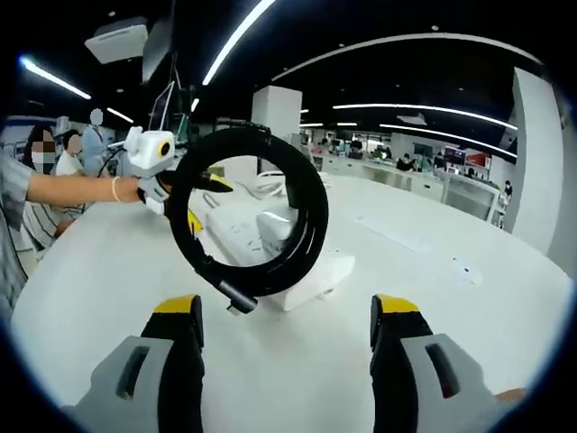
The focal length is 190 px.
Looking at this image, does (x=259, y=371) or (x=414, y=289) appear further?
(x=414, y=289)

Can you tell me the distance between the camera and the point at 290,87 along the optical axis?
427.0 cm

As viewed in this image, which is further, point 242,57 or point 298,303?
point 242,57

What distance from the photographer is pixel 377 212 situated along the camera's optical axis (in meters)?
0.437

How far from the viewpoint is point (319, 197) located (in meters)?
0.108

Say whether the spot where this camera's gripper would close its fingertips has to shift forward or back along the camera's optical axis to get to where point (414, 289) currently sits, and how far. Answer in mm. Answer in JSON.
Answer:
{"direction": "forward", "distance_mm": 43}

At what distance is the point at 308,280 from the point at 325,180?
18.07 inches

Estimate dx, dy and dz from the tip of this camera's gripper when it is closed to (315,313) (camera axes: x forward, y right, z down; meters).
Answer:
(0.019, 0.013, 0.027)

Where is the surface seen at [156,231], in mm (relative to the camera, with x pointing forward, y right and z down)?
(254, -208, 24)

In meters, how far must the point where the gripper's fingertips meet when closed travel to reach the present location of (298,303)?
0.034

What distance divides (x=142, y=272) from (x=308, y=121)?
5678mm

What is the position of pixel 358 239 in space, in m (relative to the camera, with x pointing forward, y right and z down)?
(0.289, 0.115, 0.037)

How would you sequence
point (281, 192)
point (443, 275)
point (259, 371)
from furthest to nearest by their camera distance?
point (281, 192) > point (443, 275) > point (259, 371)

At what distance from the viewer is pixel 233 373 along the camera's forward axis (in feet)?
0.285

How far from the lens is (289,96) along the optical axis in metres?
4.244

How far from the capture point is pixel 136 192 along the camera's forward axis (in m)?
0.256

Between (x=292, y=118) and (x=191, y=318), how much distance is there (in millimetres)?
5084

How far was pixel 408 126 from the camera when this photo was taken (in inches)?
162.33

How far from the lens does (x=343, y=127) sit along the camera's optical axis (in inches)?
188.64

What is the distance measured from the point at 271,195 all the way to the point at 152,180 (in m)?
0.282

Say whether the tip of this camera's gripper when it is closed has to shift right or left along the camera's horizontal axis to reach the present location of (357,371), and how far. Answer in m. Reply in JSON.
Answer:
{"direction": "right", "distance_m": 0.037}

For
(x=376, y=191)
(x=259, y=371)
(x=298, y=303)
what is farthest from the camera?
(x=376, y=191)

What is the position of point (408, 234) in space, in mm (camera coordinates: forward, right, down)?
(320, 241, 35)

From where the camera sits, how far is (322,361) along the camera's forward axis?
0.102 metres

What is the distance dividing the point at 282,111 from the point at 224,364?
5.028 meters

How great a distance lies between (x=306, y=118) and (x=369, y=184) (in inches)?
196.12

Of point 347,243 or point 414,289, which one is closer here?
point 414,289
